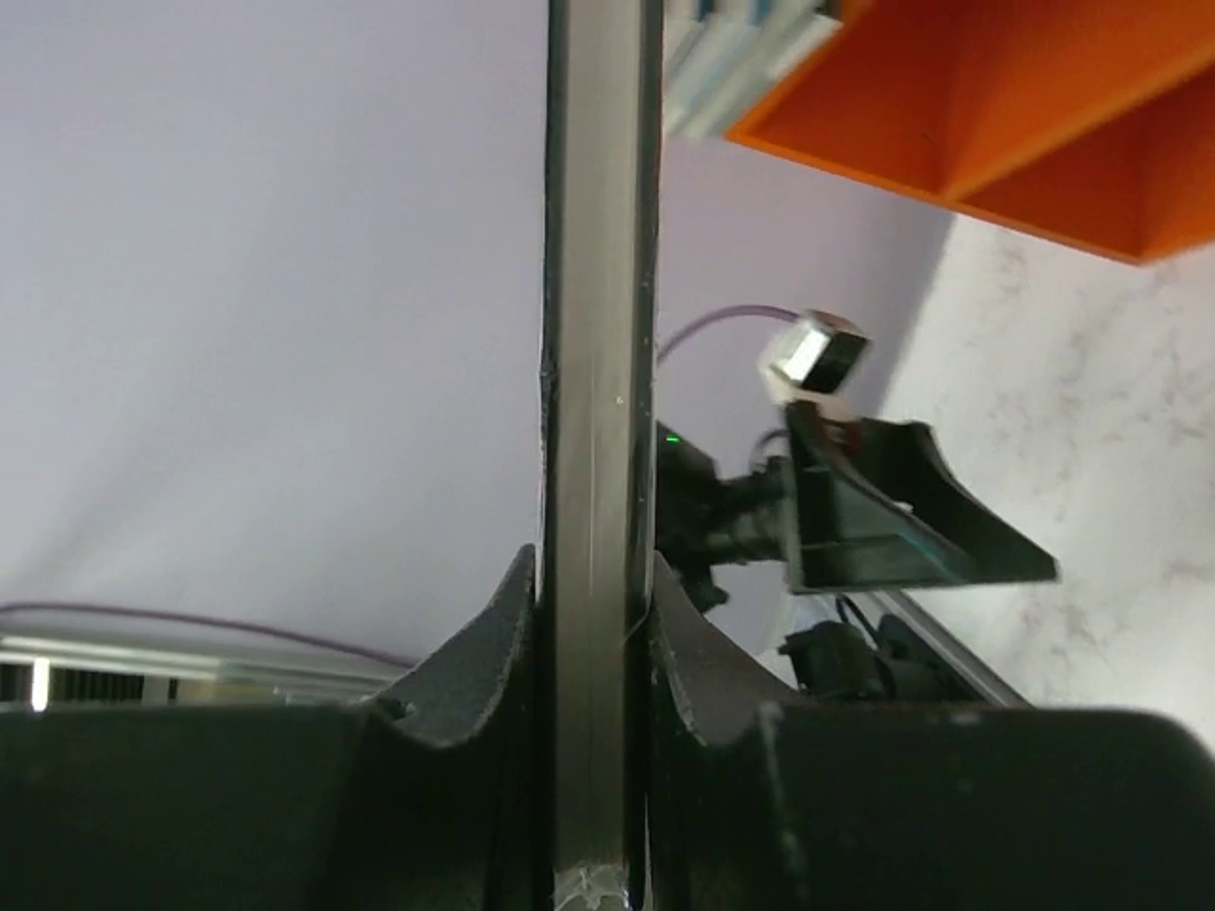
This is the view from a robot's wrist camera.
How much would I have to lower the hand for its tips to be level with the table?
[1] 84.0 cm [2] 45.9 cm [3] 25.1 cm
[2]
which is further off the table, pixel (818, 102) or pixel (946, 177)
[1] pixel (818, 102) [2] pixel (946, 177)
[1]
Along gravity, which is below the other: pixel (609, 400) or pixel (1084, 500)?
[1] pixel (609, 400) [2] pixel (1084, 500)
[2]
